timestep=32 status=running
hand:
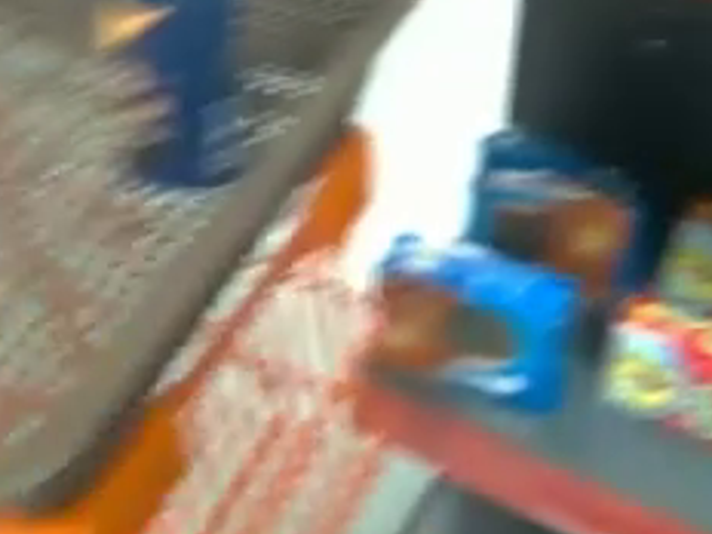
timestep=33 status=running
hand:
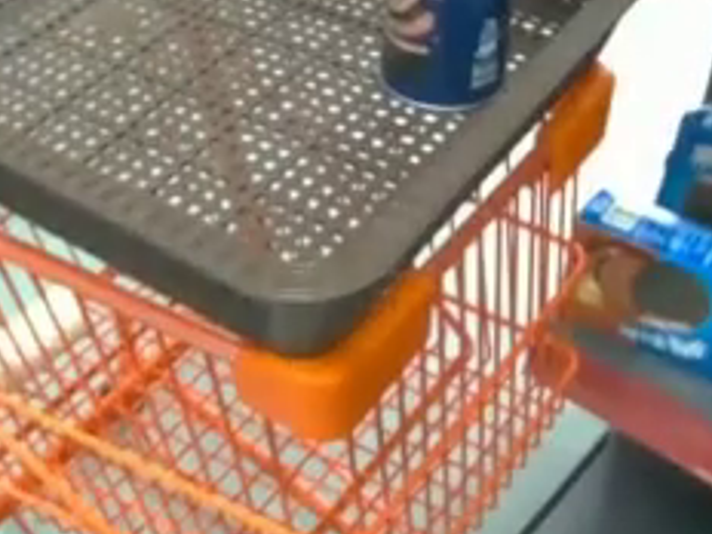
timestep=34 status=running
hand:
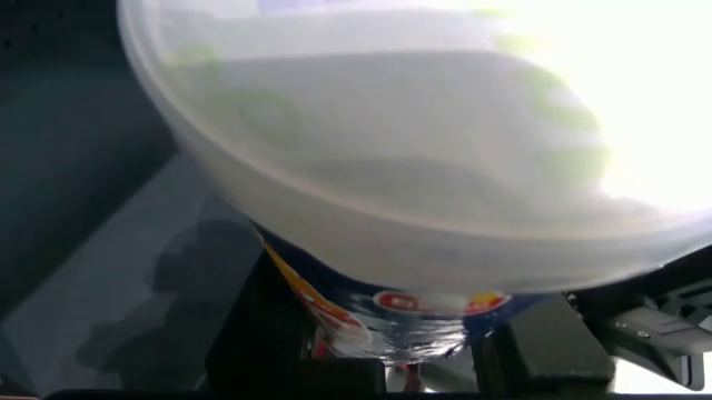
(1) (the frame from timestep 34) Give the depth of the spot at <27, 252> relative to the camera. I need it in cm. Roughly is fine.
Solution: 22 centimeters.
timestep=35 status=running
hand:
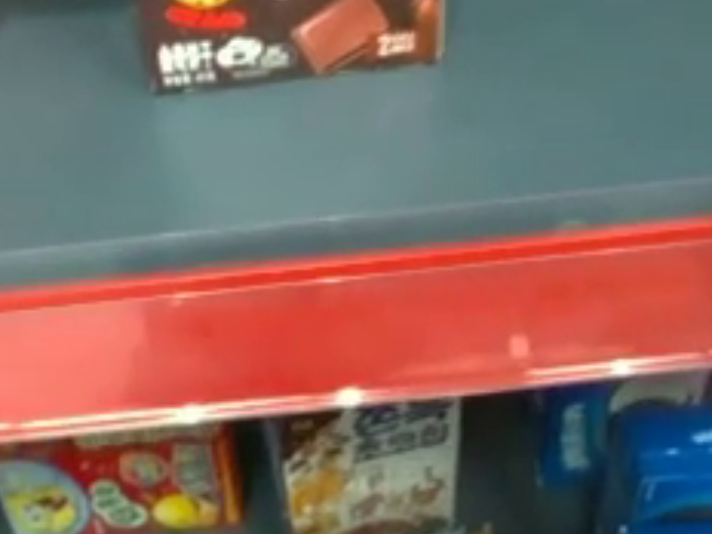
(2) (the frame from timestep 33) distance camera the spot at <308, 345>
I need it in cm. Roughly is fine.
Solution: 36 centimeters.
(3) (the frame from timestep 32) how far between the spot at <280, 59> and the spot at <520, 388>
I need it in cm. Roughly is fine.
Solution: 28 centimeters.
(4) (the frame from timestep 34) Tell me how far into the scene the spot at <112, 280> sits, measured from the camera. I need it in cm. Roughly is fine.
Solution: 22 centimeters.
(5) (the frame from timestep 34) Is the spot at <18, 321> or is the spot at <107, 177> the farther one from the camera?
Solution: The spot at <107, 177>.
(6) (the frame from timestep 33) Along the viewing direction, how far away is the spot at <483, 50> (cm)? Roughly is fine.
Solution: 48 centimeters.
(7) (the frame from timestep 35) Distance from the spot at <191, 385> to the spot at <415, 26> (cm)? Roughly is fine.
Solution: 12 centimeters.
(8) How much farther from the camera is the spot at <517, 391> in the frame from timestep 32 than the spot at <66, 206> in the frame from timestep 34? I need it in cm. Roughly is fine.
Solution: 42 centimeters.
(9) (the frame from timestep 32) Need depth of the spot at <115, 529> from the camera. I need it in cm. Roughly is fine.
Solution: 35 centimeters.
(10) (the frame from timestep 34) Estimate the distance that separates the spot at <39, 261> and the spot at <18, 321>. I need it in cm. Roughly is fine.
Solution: 3 centimeters.
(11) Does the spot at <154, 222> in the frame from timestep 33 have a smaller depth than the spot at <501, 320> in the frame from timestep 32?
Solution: Yes.
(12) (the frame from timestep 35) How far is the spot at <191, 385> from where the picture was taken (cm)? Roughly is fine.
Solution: 24 centimeters.
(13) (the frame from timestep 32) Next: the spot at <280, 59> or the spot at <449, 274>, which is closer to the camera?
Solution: The spot at <280, 59>.
